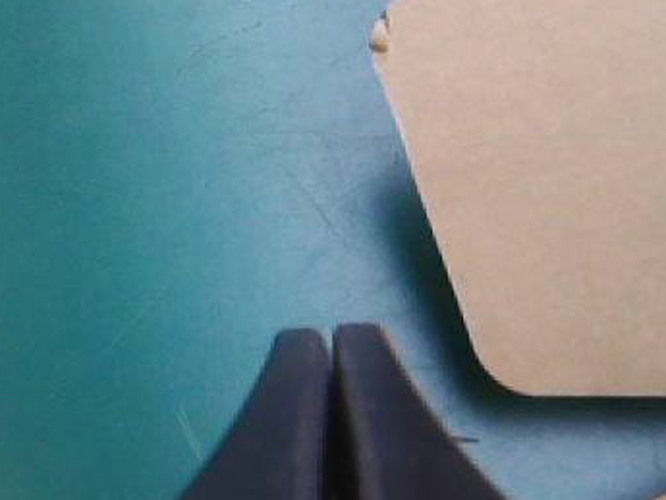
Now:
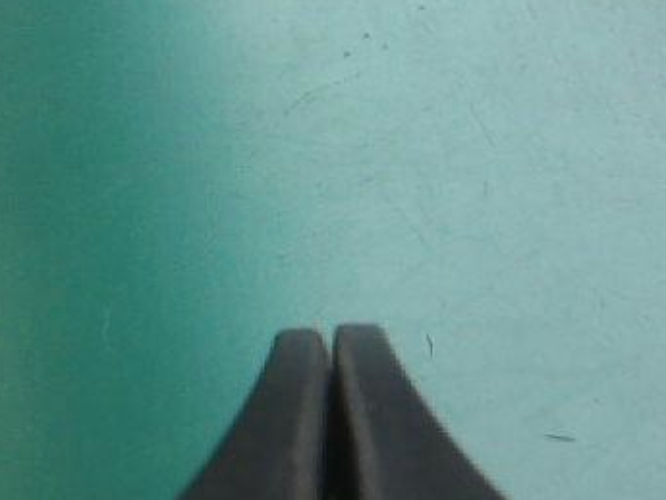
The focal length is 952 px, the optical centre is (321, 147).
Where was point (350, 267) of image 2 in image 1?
[251, 254]
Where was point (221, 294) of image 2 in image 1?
[113, 287]
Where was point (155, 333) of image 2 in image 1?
[43, 333]
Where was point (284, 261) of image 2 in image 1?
[181, 248]
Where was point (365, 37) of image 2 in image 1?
out of view
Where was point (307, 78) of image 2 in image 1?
[204, 27]
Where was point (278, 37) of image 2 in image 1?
out of view
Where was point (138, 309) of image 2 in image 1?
[23, 307]
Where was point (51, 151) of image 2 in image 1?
out of view
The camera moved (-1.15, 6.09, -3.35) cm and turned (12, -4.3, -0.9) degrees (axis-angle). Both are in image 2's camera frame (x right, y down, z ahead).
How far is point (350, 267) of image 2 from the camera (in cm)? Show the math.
In image 1: (251, 254)
Lens distortion: small
Without the rotation = (251, 254) rotated by (-12, 4.3, 0.9) degrees = (318, 463)
Shift in y = 463 - 267 = 196 px
Pixels from centre = 463 - 147 = 316 px
Depth = (focal length * move down - pixels from centre * move ahead) / shift = (952 * 6.09 - 316 * (-3.35)) / 196 = (5797.68 - (-1058.6)) / 196 = 6856.28 / 196 = 35.0 cm
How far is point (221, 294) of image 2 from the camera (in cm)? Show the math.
In image 1: (113, 287)
Lens distortion: small
Without the rotation = (113, 287) rotated by (-12, 4.3, 0.9) degrees = (174, 494)
Shift in y = 494 - 294 = 200 px
Pixels from centre = 494 - 147 = 347 px
Depth = (focal length * move down - pixels from centre * move ahead) / shift = (952 * 6.09 - 347 * (-3.35)) / 200 = (5797.68 - (-1162.45)) / 200 = 6960.13 / 200 = 34.8 cm
